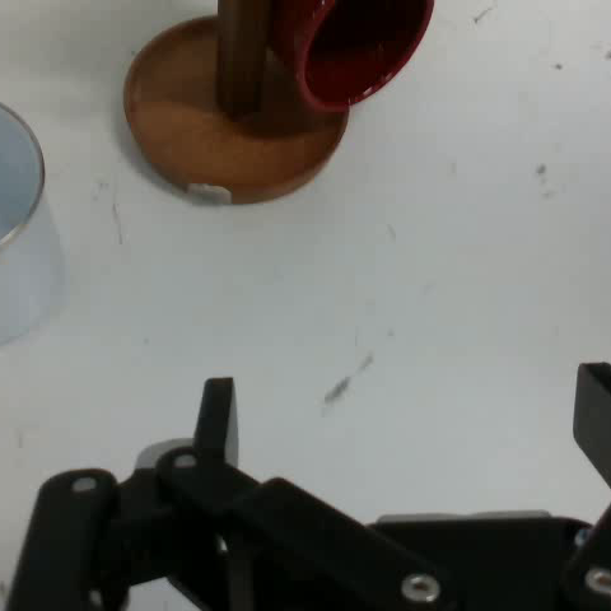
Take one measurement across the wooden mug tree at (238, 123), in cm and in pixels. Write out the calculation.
True span ≈ 13.9 cm
Opposite edges: (174, 28), (286, 194)
Span in the image = sqrt((286 - 174)^2 + (194 - 28)^2) = 200 px
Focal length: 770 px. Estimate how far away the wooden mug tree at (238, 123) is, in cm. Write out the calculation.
Depth = focal length * true span / span in the image = 770 * 13.9 / 200 = 53.5 cm
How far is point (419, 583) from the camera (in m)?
0.098
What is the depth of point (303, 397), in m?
0.446
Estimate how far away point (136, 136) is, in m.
0.488
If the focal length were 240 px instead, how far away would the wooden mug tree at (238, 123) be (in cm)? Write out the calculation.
Depth = focal length * true span / span in the image = 240 * 13.9 / 200 = 16.7 cm
